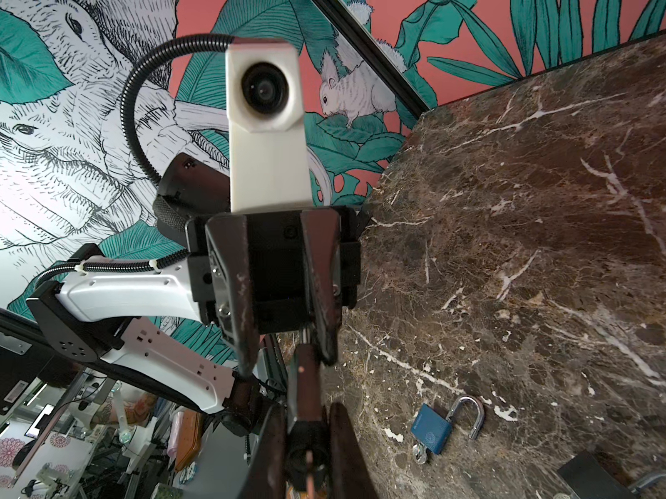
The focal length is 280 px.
- Give the depth of the small dark padlock at column 303, row 379 relative to the camera. Round it.
- The z-distance from the camera to the small dark padlock at column 303, row 379 is 8 cm.
- Farther one, the spot at column 299, row 310 or the spot at column 356, row 476?
- Seen from the camera, of the spot at column 299, row 310 and the spot at column 356, row 476 the further one is the spot at column 299, row 310.
- The spot at column 213, row 85 vs the spot at column 540, row 296: is the first one nearer the camera? (Y/N)
- N
- Depth reading at the spot at column 39, row 80? Round it.
- The spot at column 39, row 80 sits 52 cm from the camera.
- From this vantage point, how far off is the spot at column 428, row 435? Round it.
- The range from the camera to the spot at column 428, row 435 is 32 cm.
- Please report the distance between the lens and the spot at column 492, row 226. Round it.
- The distance between the lens and the spot at column 492, row 226 is 43 cm.
